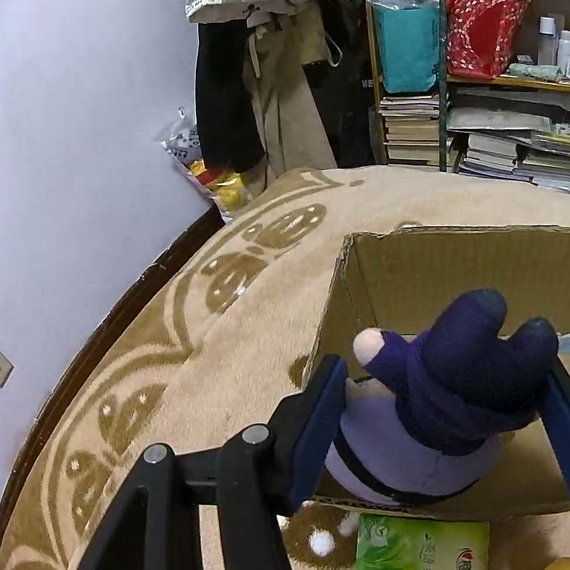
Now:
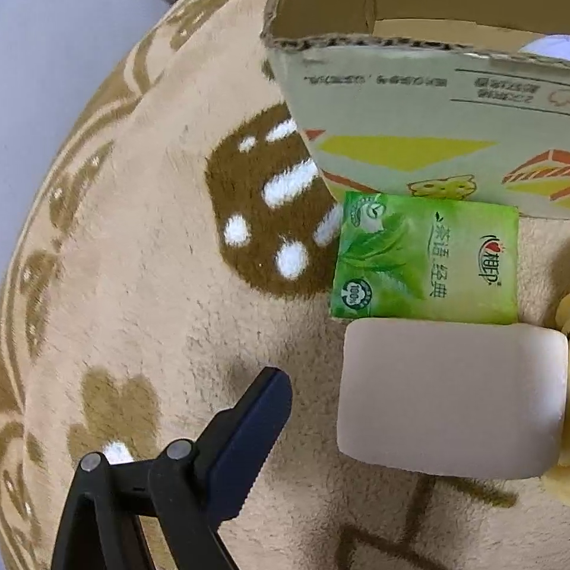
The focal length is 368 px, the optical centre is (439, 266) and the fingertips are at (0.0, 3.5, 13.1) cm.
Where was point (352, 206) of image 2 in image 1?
[364, 525]
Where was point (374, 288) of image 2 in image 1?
out of view
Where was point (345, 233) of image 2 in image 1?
[361, 543]
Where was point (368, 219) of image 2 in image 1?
[376, 536]
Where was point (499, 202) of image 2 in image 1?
[474, 520]
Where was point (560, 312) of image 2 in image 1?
out of view
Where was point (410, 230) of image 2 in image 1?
[407, 546]
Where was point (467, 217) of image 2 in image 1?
[448, 535]
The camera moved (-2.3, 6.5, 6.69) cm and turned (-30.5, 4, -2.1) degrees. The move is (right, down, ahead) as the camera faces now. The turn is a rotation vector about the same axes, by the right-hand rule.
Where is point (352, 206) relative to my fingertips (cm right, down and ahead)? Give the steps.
In image 1: (364, 525)
Lens distortion: too large to triangulate
Depth: about 14.4 cm
Right of the camera = (x - centre x) * depth / focal length = (352 - 439) * 14.4 / 368 = -3.4 cm
Down from the camera = (y - centre y) * depth / focal length = (206 - 266) * 14.4 / 368 = -2.3 cm
From the fingertips = (right, down, depth) - fingertips = (-3.4, -2.3, 14.4) - (0.0, 3.5, 13.1) = (-3.4, -5.8, 1.3) cm
Would the fingertips close on that exact spot? no
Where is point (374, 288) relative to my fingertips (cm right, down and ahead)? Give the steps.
In image 1: out of view, so can't triangulate
Depth: about 13.6 cm
Right of the camera = (x - centre x) * depth / focal length = (374 - 439) * 13.6 / 368 = -2.4 cm
Down from the camera = (y - centre y) * depth / focal length = (288 - 266) * 13.6 / 368 = 0.8 cm
From the fingertips = (right, down, depth) - fingertips = (-2.4, 0.8, 13.6) - (0.0, 3.5, 13.1) = (-2.4, -2.7, 0.5) cm
Would the fingertips close on that exact spot? no
